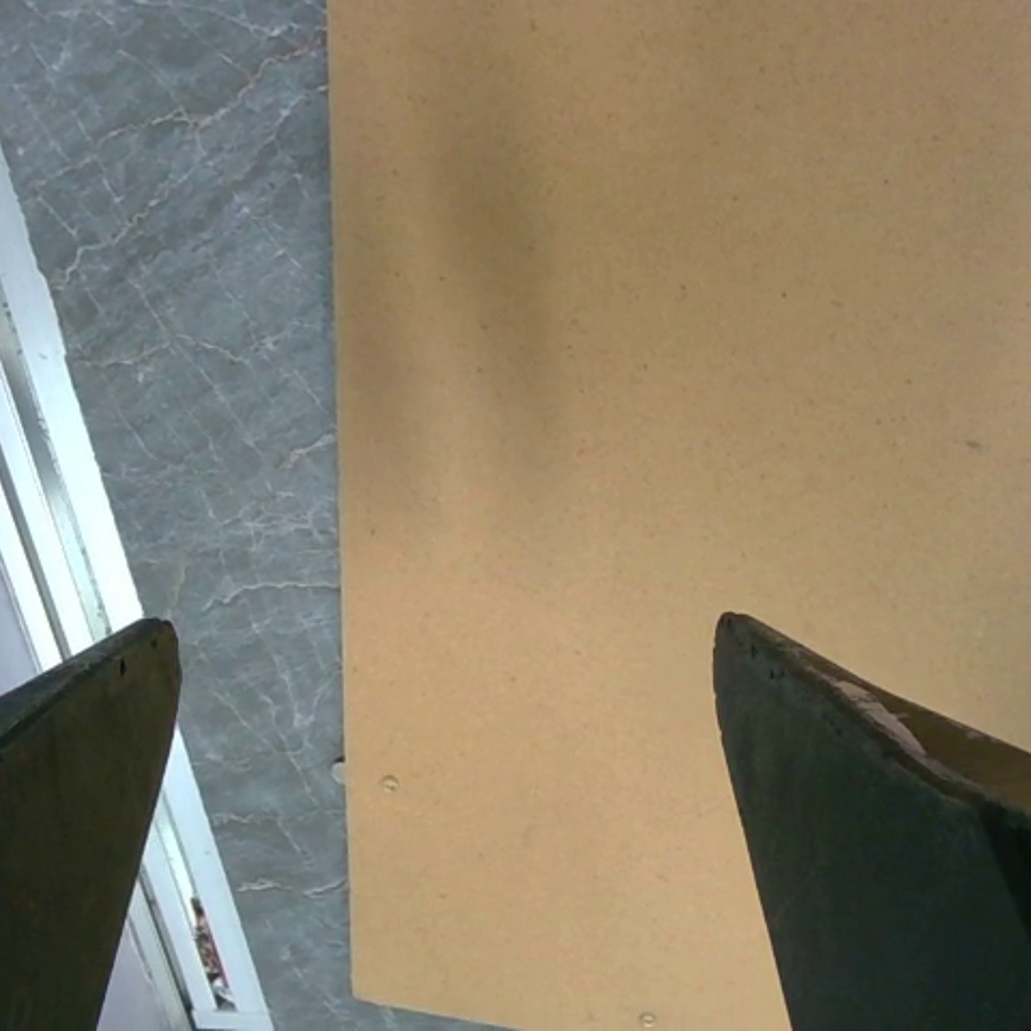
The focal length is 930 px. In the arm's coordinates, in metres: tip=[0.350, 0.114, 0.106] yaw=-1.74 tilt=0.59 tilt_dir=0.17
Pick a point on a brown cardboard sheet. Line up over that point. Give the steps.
Brown cardboard sheet: at (845, 288)
Going straight down, the gripper lands at: (524, 473)
Error right in the picture: about 0.072 m
Error up in the picture: about 0.047 m
Picture right, in the arm's axes = (cos(yaw), sin(yaw)) = (cos(-1.74), sin(-1.74)) = (-0.168, -0.986)
Picture up, in the arm's axes = (-sin(yaw), cos(yaw)) = (0.986, -0.168)
Move = error right * picture right + error up * picture up = 0.072 * (-0.168, -0.986) + 0.047 * (0.986, -0.168) = (0.034, -0.079) m
Goal = tip + move = (0.350, 0.114) + (0.034, -0.079) = (0.384, 0.035) m
Length of the move = sqrt(0.034^2 + (-0.079)^2) = 0.086 m
Lined up to begin with (within 0.02 m)? 0.086 >= 0.02, so no
